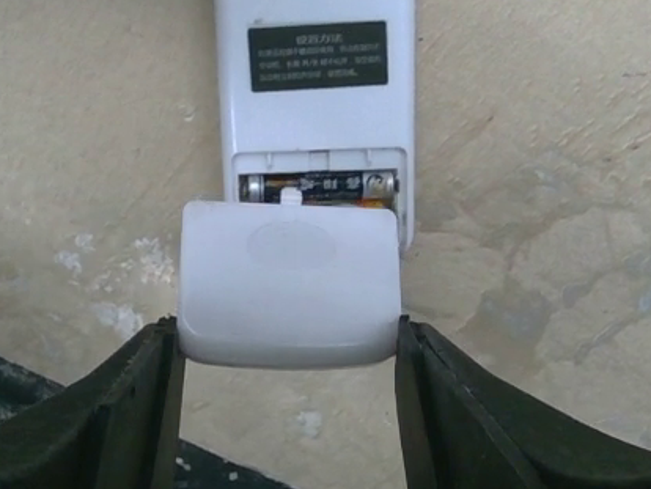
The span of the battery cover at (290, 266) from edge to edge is 4.7 centimetres.
